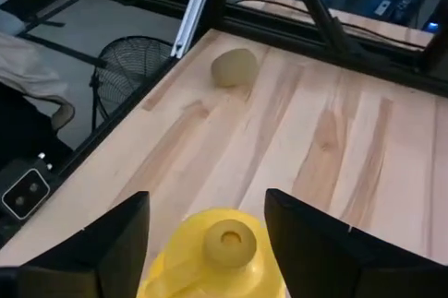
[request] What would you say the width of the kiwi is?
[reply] Probably around 0.064 m.
